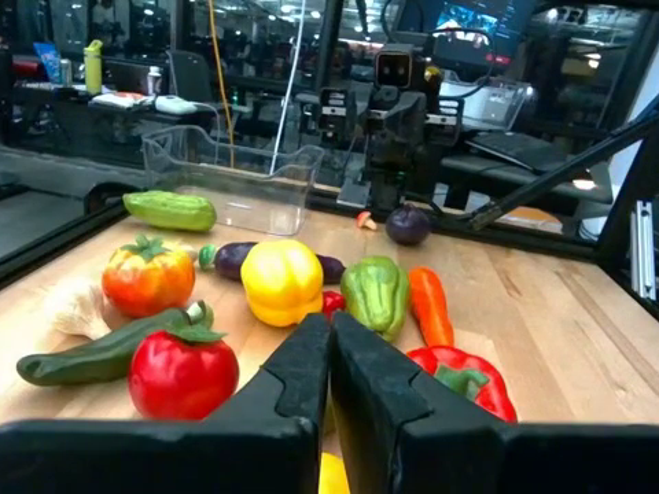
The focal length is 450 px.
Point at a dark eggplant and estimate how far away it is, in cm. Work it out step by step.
Position in the image: (409, 225)
Opposite edges: (393, 211), (422, 240)
Size in pixels = √((422 − 393)² + (240 − 211)²) = 41 px
Real size ≈ 6.1 cm
Depth = focal length × real size / size in pixels = 450 × 6.1 / 41 = 67.0 cm
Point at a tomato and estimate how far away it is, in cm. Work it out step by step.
Position in the image: (150, 272)
Opposite edges: (110, 260), (187, 298)
Size in pixels = √((187 − 110)² + (298 − 260)²) = 86 px
Real size ≈ 7.5 cm
Depth = focal length × real size / size in pixels = 450 × 7.5 / 86 = 39.2 cm
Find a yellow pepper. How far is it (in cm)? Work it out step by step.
Position in the image: (280, 272)
Opposite edges: (281, 240), (281, 325)
Size in pixels = 325 − 240 = 85 px
Real size ≈ 8.2 cm
Depth = focal length × real size / size in pixels = 450 × 8.2 / 85 = 43.4 cm
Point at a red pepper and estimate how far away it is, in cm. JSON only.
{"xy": [460, 369], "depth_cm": 28.0}
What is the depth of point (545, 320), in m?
0.514
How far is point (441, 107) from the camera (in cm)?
56.3
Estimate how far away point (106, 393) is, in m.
0.322
